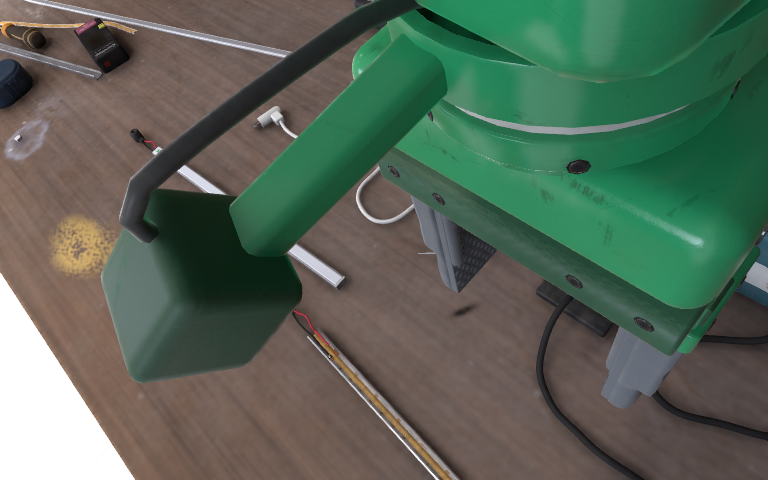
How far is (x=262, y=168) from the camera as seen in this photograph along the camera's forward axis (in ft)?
1.855

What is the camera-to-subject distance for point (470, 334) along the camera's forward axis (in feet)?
1.377

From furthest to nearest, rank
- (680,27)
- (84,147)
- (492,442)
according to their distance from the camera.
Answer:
(84,147)
(492,442)
(680,27)

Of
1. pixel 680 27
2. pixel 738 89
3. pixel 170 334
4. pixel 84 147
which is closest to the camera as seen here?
pixel 680 27

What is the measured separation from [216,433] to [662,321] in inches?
15.31

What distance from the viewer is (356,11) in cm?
7.6

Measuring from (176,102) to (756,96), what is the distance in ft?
2.176

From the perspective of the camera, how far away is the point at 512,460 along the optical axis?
0.366 meters

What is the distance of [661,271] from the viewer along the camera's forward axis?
10.0 centimetres

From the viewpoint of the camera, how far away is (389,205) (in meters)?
0.503

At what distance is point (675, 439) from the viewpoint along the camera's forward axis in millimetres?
351

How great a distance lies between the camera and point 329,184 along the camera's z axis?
0.086m

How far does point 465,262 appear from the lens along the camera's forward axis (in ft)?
0.736

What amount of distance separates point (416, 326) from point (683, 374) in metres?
0.194

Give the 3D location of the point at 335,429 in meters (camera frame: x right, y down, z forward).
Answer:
(-0.037, 0.144, 0.404)

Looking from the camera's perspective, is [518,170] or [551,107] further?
[518,170]

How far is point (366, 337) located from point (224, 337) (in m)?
0.359

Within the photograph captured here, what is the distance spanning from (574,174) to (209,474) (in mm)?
400

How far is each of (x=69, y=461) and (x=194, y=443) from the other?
1.355 m

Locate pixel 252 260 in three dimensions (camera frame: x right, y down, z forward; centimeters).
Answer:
(-2.1, 0.3, 8.5)

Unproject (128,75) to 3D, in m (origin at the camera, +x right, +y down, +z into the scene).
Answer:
(-0.341, -0.220, 0.711)

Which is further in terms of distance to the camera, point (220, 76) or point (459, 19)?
point (220, 76)

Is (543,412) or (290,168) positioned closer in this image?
(290,168)
